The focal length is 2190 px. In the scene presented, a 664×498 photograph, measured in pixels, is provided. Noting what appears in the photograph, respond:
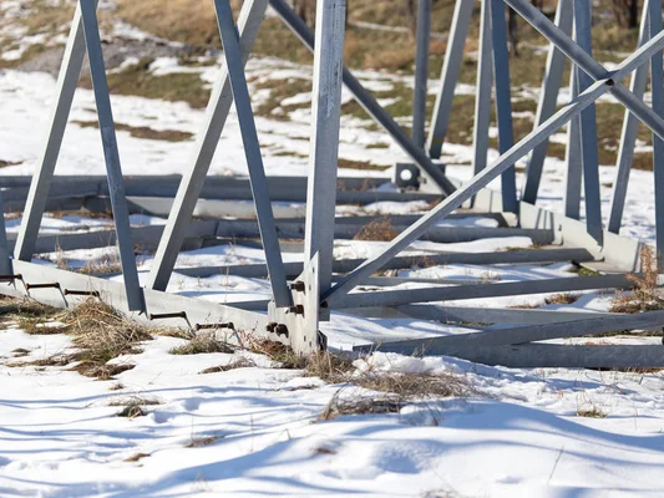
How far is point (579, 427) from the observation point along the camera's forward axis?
8.32 m

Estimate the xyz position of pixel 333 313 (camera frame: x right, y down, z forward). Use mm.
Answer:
(8, 411, 14000)

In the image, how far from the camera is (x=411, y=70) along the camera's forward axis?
183 feet

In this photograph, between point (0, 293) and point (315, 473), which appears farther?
point (0, 293)

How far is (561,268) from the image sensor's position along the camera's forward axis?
60.8 ft

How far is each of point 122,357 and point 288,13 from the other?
5.00m

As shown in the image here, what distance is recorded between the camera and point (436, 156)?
2585cm

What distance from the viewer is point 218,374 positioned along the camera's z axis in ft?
35.3

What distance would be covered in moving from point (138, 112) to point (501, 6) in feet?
106

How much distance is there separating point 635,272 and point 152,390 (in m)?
7.84

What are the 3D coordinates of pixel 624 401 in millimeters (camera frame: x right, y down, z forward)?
(1329, 693, 9932)

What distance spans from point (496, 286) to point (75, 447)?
673cm

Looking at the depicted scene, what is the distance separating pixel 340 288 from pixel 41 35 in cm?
6364

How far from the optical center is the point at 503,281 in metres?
15.9

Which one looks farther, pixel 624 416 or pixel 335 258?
pixel 335 258

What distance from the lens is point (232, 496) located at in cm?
719

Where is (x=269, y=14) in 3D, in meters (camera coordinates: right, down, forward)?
(-2.27, -8.54, 79.56)

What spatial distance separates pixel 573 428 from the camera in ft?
27.0

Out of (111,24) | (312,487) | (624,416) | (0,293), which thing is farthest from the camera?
(111,24)

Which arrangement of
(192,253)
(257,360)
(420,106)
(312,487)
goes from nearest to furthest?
(312,487), (257,360), (192,253), (420,106)

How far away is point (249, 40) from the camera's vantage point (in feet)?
41.9

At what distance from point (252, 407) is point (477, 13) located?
66123 millimetres

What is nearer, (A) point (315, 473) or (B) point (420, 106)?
(A) point (315, 473)
